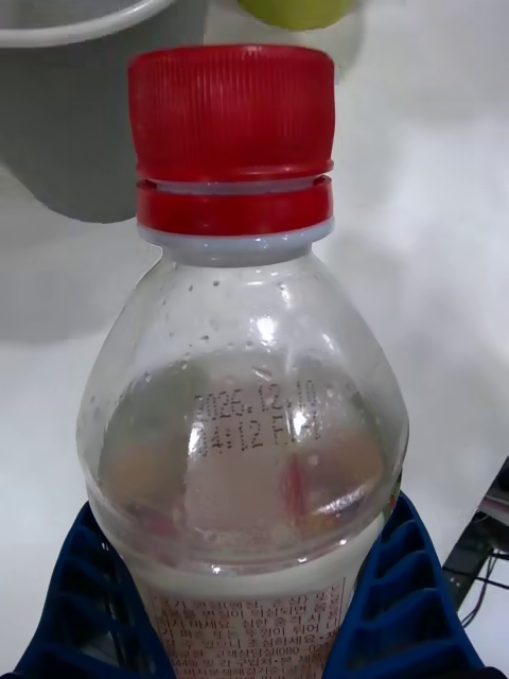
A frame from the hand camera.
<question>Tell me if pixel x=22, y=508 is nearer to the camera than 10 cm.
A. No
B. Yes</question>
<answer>A.</answer>
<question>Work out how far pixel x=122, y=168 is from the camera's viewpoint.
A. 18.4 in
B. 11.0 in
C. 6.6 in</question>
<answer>B.</answer>
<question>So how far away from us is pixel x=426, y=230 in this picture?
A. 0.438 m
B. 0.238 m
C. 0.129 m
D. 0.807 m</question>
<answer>A.</answer>
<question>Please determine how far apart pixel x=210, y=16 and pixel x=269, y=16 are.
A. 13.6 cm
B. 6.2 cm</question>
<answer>B.</answer>
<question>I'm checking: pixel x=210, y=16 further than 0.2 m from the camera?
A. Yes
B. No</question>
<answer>A.</answer>
